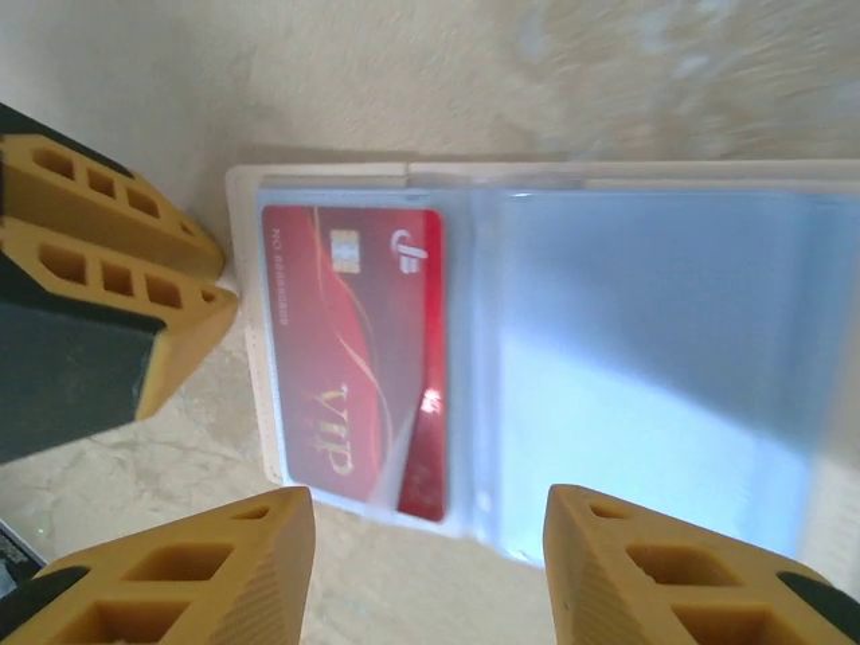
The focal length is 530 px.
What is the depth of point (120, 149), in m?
0.18
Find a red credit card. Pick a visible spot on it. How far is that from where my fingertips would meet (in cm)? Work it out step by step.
Where the fingertips would meet: at (430, 510), depth ≈ 9.4 cm
Red credit card: at (356, 278), depth ≈ 13.8 cm
Forward = object depth - fingertip depth = 13.8 - 9.4 = 4.4 cm
Right of the fingertips ≈ -1.9 cm
Down from the fingertips ≈ -4.4 cm
Total distance = √(forward² + right² + down²) = √(4.4² + (-1.9)² + (-4.4)²) = 6.5 cm
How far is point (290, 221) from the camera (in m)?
0.14
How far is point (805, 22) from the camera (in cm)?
9.0
